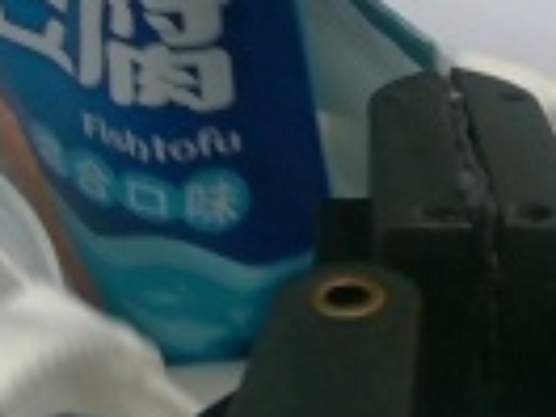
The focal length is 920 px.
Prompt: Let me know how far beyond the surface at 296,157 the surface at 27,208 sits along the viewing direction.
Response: 0.064 m

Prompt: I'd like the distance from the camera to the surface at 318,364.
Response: 0.066 m

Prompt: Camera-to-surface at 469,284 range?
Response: 0.080 m

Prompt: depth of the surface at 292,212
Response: 0.208 m

